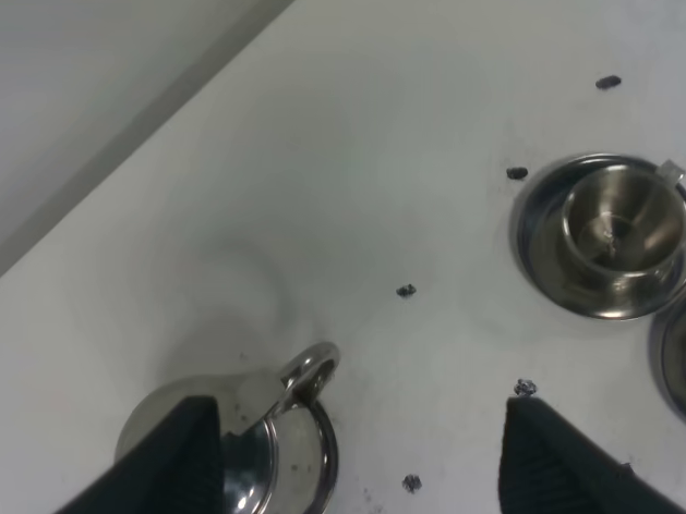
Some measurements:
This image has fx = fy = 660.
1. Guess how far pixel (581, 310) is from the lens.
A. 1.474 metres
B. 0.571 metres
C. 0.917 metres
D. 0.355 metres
D. 0.355 metres
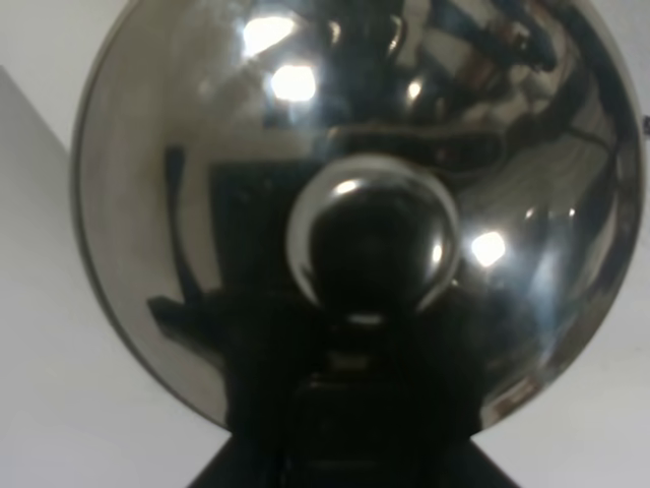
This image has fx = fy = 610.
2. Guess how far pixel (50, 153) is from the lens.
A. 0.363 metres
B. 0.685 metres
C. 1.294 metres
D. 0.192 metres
A. 0.363 metres
